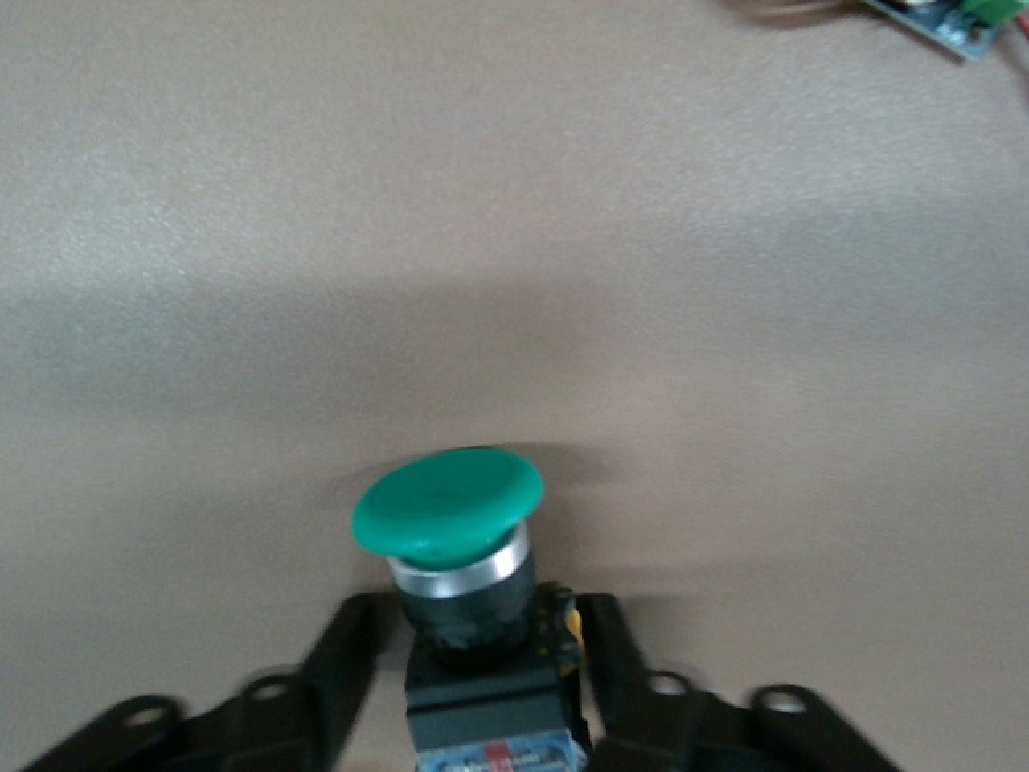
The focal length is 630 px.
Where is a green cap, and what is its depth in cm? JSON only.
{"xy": [441, 513], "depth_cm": 11.9}
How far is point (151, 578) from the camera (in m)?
0.150
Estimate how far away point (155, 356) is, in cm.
13.8
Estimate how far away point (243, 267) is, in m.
0.134
